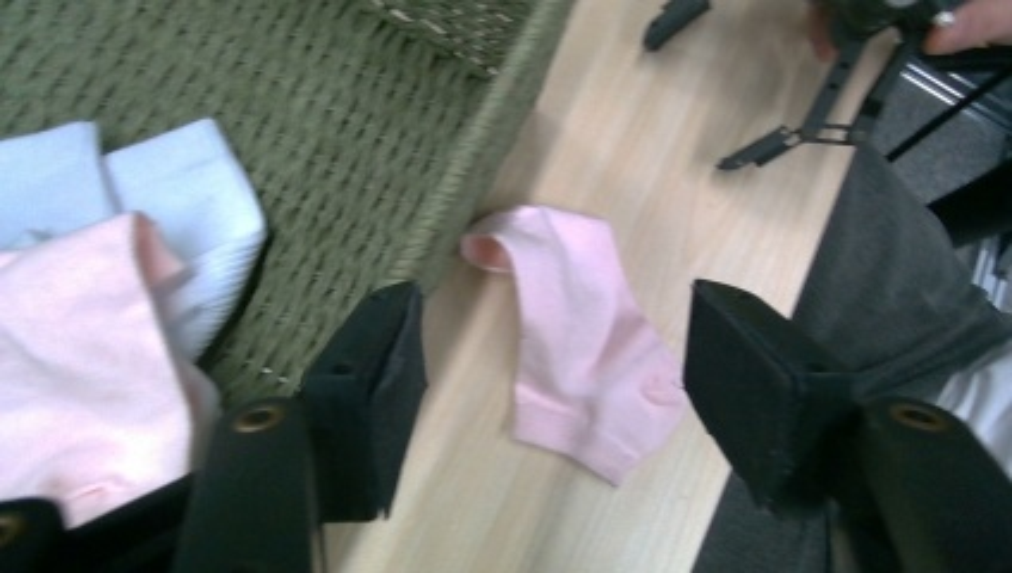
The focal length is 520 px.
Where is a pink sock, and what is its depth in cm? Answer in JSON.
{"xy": [585, 347], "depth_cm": 27.5}
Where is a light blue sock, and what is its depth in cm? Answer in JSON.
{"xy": [180, 216], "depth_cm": 23.6}
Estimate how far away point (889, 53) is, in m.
0.270
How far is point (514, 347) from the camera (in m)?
0.268
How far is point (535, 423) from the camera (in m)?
0.265
